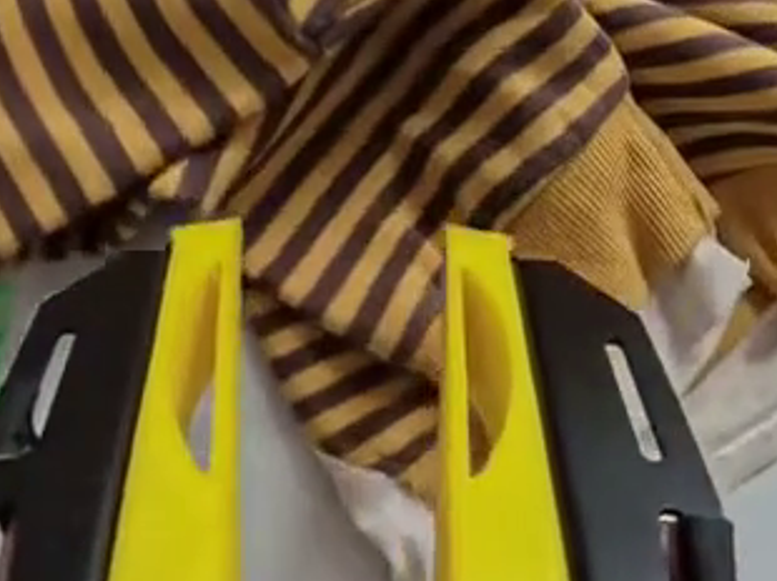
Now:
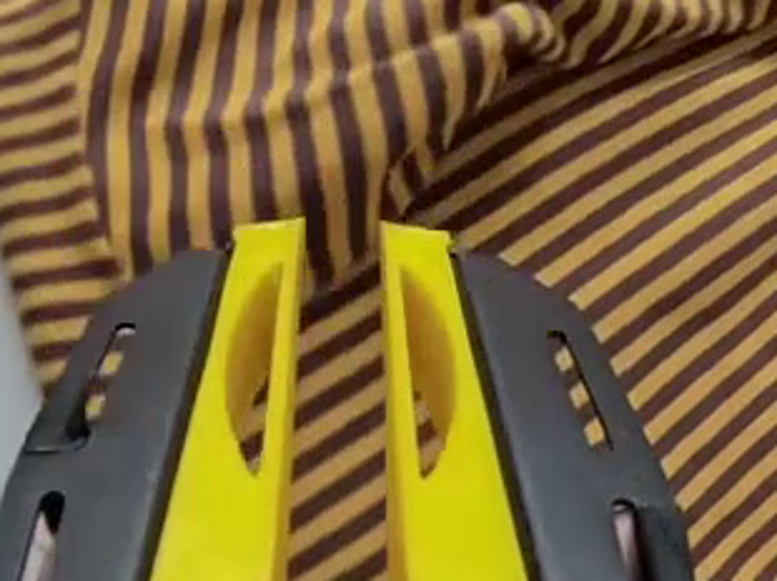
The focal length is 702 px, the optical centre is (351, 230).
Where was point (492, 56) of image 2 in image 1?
moved
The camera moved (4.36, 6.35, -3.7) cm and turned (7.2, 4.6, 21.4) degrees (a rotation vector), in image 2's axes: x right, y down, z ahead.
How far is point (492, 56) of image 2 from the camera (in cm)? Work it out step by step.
Match in image 1: it moved, so can't triangulate
Depth by eye ~ 22.9 cm
